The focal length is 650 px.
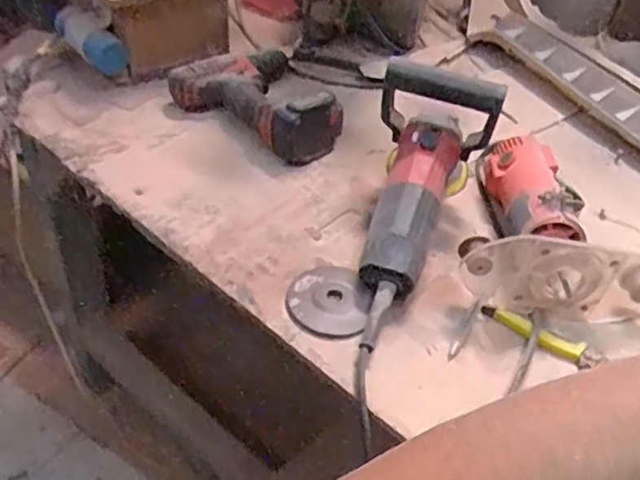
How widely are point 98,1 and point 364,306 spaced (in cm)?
51.5

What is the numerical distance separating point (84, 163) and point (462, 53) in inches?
23.48

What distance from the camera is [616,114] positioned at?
84.7cm

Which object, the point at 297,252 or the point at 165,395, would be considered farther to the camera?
the point at 165,395

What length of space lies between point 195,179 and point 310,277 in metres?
0.20

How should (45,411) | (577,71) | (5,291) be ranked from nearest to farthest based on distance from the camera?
1. (577,71)
2. (45,411)
3. (5,291)

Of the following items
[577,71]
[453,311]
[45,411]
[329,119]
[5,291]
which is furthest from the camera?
[5,291]

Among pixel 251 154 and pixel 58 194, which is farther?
pixel 58 194

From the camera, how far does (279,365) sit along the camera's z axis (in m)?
1.38

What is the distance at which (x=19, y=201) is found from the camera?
140.2 cm

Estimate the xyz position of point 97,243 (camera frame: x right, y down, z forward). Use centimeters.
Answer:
(-47.1, 0.8, 141.1)

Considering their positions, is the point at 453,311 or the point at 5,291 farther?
the point at 5,291

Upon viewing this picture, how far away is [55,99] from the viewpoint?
33.97 inches

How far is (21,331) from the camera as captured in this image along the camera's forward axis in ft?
4.89

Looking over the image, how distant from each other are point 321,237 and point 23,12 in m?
1.12

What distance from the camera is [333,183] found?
765 millimetres

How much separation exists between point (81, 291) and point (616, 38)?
3.901ft

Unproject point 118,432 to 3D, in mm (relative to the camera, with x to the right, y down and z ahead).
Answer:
(-407, 391, 1329)

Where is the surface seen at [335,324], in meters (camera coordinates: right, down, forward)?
(0.014, 0.079, 0.600)

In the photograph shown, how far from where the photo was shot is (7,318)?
1502 millimetres

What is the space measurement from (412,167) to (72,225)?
3.160ft

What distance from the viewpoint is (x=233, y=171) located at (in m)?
0.76

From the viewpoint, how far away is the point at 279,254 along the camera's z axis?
0.66 meters
